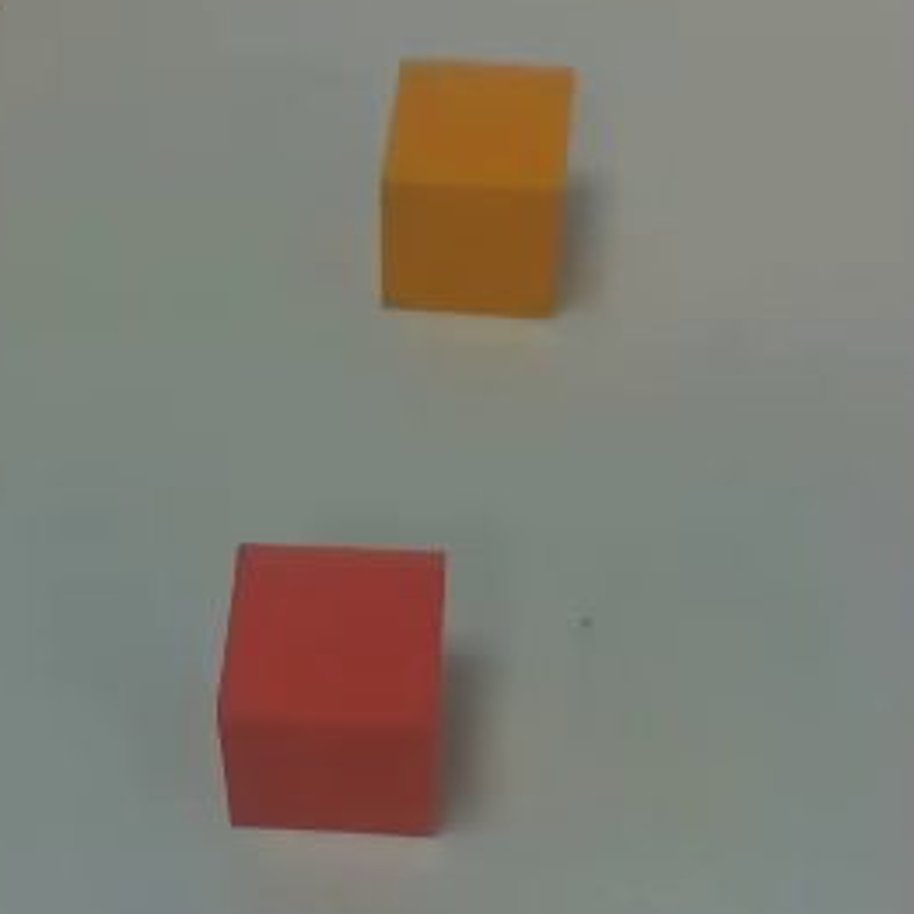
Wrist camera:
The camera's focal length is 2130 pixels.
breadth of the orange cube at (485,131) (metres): 0.040
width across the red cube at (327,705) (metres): 0.040
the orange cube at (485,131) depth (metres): 0.477
